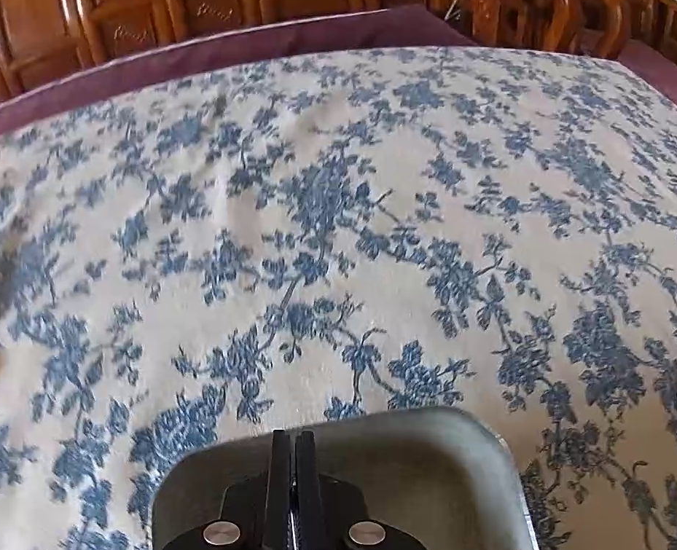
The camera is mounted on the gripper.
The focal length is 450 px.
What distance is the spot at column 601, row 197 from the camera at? 12.5 inches.
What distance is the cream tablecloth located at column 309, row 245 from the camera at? 10.9 inches.
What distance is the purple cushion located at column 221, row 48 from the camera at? 34.6 inches.
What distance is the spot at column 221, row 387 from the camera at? 8.4 inches.
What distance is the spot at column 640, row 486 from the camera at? 6.7 inches.
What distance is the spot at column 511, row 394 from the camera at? 8.2 inches.
